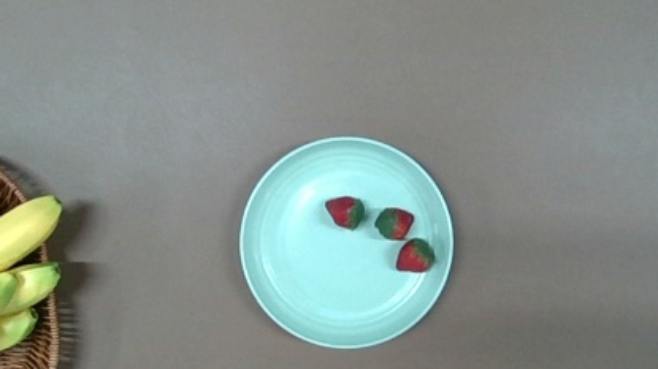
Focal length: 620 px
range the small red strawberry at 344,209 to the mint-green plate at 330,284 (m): 0.079
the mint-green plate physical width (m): 0.199
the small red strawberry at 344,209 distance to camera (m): 0.562
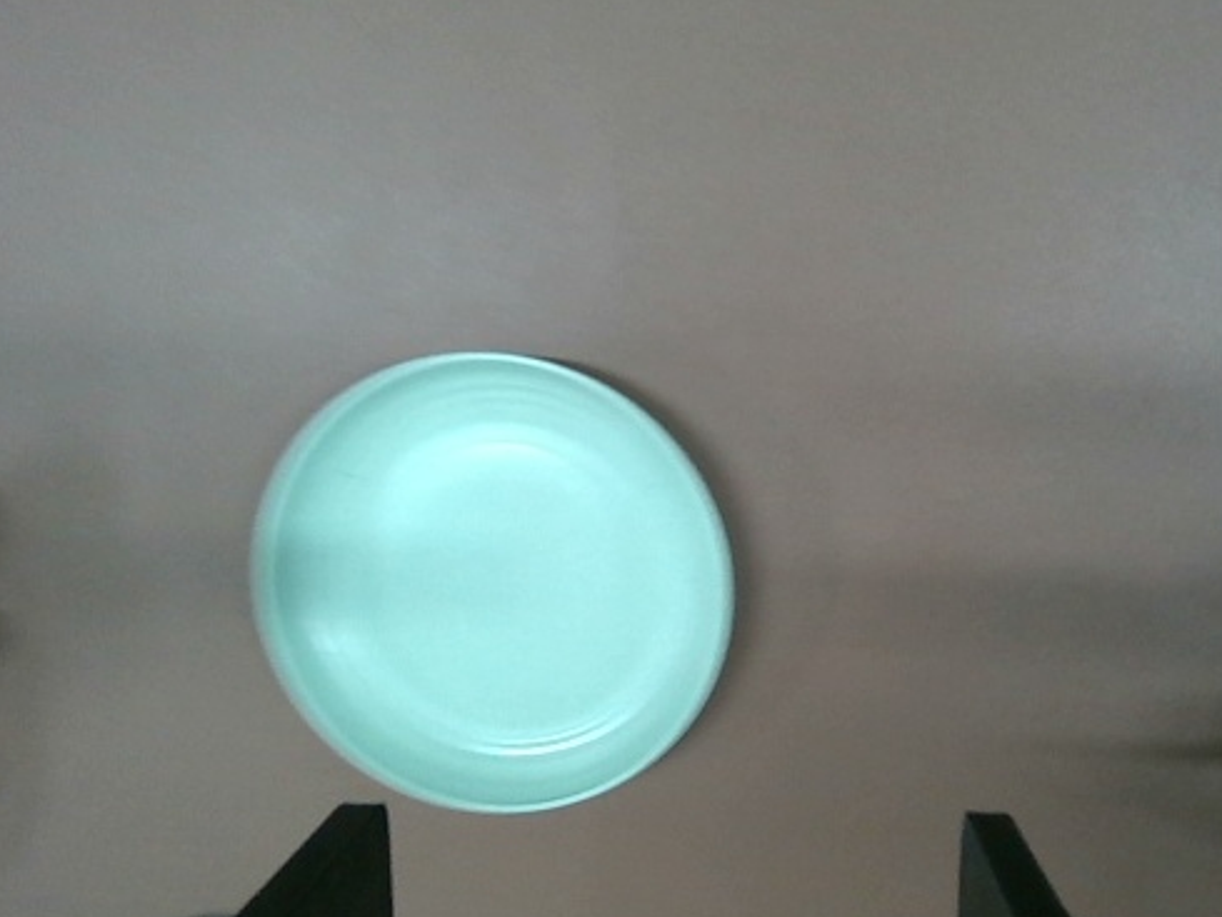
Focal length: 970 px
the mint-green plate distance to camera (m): 0.426
